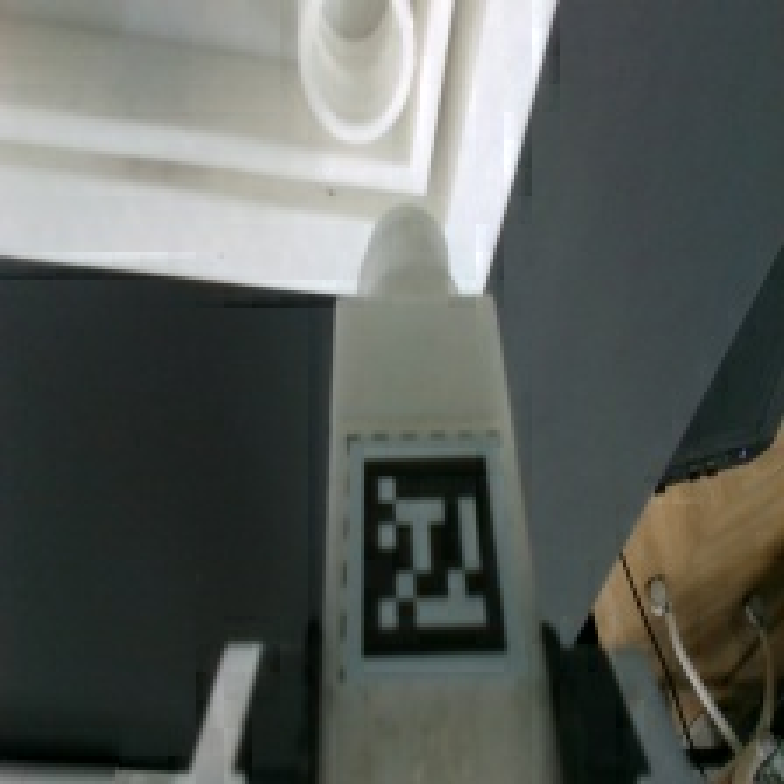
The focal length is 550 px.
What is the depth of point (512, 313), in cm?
25.2
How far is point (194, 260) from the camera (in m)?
0.182
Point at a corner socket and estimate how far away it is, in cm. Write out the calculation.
Location: (351, 54)
Endpoints: (299, 71), (411, 71)
Apparent size = 411 − 299 = 112 px
True size ≈ 3.2 cm
Distance = focal length × true size / apparent size = 550 × 3.2 / 112 = 15.7 cm
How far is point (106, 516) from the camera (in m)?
0.280
